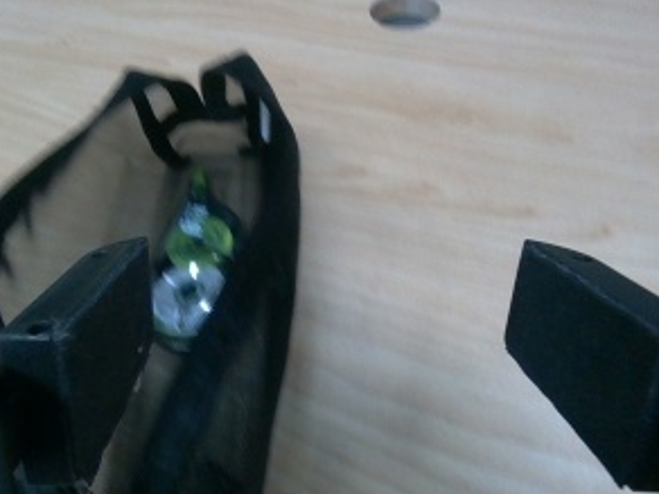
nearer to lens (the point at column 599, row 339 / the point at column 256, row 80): the point at column 599, row 339
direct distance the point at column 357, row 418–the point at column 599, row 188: 16.7 cm
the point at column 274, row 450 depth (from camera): 18.2 cm
